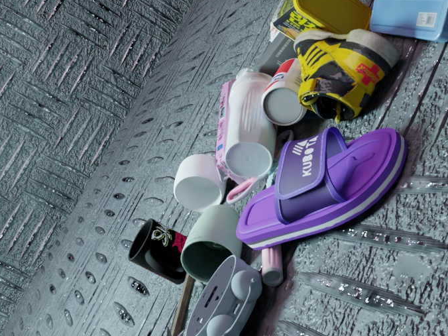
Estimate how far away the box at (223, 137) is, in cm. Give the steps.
Opposite edges: (224, 83), (236, 184)
Actual span parallel to the image plane ≈ 18.2 cm
Span in the image = √((236 − 224)² + (184 − 83)²) = 102 px
Focal length ≈ 610 px
Depth = focal length × actual span / span in the image = 610 × 18.2 / 102 = 108.8 cm
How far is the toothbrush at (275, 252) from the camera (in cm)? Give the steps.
Opposite edges: (268, 175), (277, 286)
Actual span parallel to the image plane ≈ 15.5 cm
Span in the image = √((277 − 268)² + (286 − 175)²) = 111 px
Depth = focal length × actual span / span in the image = 610 × 15.5 / 111 = 85.2 cm
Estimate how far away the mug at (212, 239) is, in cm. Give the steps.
Opposite edges: (206, 208), (206, 283)
Actual span parallel to the image plane ≈ 11.3 cm
Span in the image = 283 − 208 = 75 px
Depth = focal length × actual span / span in the image = 610 × 11.3 / 75 = 91.9 cm
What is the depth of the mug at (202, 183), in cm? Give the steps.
Opposite edges: (199, 153), (199, 212)
Actual span parallel to the image plane ≈ 10.8 cm
Span in the image = 212 − 153 = 59 px
Depth = focal length × actual span / span in the image = 610 × 10.8 / 59 = 111.7 cm
